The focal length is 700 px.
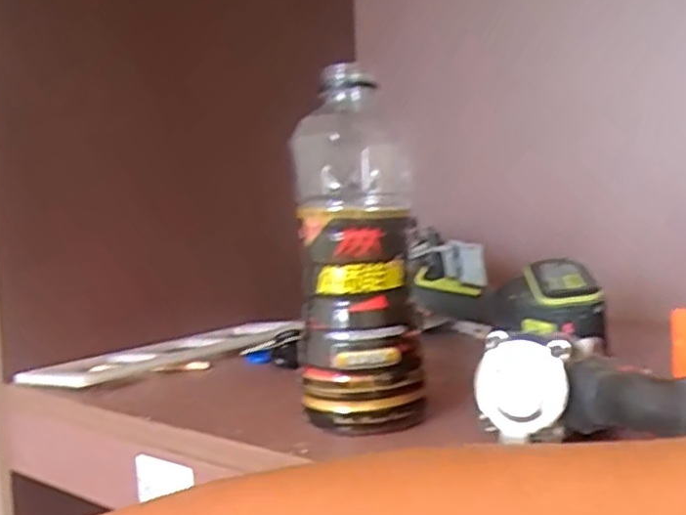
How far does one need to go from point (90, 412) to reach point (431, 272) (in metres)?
0.354

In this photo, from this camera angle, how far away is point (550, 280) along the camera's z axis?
1.873 feet

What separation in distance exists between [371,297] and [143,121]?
277 mm

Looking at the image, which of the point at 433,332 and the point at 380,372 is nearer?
the point at 380,372

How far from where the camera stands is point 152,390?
0.628 meters

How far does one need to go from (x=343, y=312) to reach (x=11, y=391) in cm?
37.0

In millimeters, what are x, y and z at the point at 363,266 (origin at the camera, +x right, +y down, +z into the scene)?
(13, 6, 440)

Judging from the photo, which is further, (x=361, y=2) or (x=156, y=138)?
(x=361, y=2)

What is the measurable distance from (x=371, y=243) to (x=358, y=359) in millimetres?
74

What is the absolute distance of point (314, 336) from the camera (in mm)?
465

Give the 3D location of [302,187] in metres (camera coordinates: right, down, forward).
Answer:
(-0.027, -0.046, 0.460)

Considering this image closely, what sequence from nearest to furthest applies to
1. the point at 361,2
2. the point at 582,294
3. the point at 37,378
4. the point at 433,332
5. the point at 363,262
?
the point at 363,262, the point at 582,294, the point at 37,378, the point at 433,332, the point at 361,2

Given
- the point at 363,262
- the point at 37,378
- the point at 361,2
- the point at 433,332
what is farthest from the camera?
the point at 361,2

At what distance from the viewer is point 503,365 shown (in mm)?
398

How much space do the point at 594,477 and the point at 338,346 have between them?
25.4 cm

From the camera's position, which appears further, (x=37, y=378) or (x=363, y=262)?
(x=37, y=378)

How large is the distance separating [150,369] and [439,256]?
31.5cm

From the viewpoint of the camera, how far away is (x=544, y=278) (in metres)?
0.577

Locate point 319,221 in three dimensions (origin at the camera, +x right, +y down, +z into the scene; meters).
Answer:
(-0.015, -0.023, 0.447)

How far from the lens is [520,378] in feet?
1.285

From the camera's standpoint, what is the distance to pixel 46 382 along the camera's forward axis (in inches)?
24.11

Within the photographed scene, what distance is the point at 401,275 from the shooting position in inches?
17.80

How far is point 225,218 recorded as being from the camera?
2.865 feet
